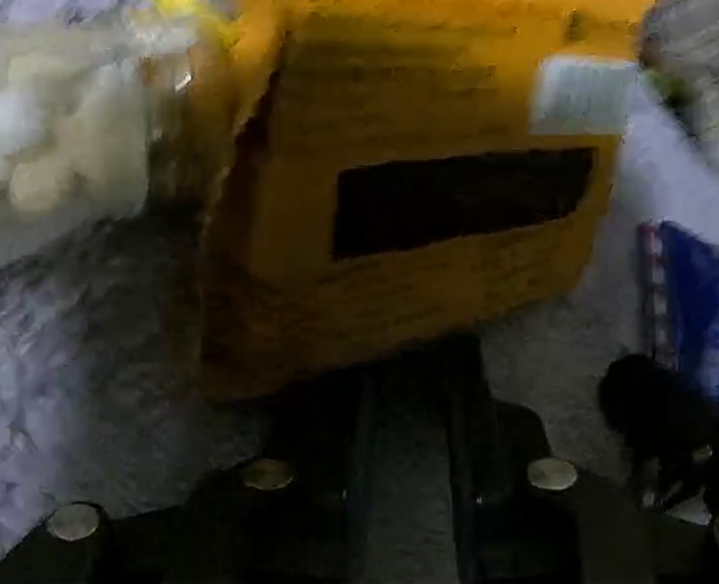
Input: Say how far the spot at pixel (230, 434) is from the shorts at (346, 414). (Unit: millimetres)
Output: No shorts in view.
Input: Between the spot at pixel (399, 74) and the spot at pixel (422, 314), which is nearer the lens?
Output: The spot at pixel (399, 74).
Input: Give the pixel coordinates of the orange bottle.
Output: No orange bottle in view.
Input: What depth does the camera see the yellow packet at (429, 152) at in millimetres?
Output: 88 mm.
